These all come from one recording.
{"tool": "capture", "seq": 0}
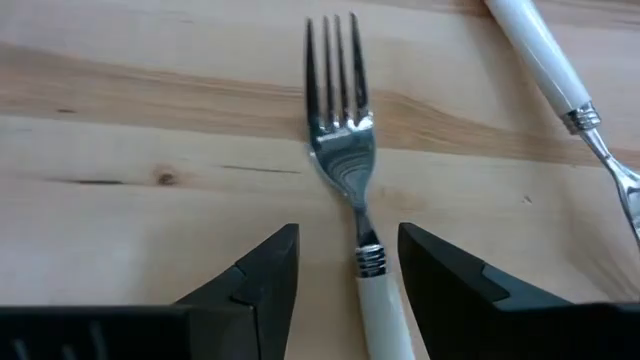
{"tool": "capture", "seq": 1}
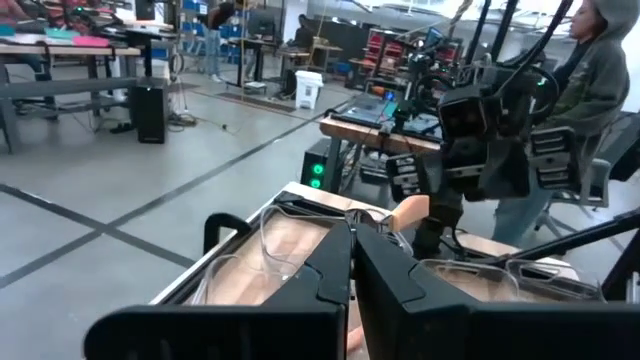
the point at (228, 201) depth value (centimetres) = 251
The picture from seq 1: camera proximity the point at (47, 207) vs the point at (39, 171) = point at (47, 207)
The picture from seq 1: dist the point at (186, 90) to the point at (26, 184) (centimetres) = 342
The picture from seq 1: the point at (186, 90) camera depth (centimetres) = 531
